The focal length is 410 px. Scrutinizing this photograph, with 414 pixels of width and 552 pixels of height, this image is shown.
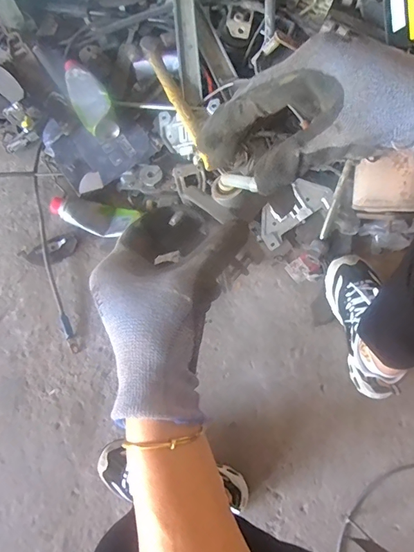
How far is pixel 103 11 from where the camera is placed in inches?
36.70

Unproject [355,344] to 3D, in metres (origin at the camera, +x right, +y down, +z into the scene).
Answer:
(0.256, 0.118, 0.715)

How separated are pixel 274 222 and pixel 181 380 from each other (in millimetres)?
635

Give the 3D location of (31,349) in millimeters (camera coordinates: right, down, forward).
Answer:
(-343, 143, 810)

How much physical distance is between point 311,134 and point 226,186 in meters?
0.065

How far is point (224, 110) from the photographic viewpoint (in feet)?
0.867

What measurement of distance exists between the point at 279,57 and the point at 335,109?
0.669 metres

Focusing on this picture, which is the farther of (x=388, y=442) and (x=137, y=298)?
(x=388, y=442)

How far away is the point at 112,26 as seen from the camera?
91.1cm

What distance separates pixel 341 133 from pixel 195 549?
0.823 feet

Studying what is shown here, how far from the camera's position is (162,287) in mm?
253

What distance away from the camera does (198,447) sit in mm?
254

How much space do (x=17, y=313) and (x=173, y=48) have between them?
626 millimetres

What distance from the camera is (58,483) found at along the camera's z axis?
74.7cm

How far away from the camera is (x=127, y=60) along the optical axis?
874mm

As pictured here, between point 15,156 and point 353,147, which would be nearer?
point 353,147

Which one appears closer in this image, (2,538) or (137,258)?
(137,258)

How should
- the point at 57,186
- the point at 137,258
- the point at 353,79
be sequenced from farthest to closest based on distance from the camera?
the point at 57,186 → the point at 137,258 → the point at 353,79

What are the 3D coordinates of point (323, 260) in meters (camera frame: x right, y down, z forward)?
(0.231, -0.030, 0.823)

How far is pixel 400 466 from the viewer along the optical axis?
2.461 ft

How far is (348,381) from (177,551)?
25.04 inches

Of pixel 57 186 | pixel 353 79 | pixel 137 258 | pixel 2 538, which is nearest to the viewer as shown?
pixel 353 79

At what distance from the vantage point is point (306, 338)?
0.811m
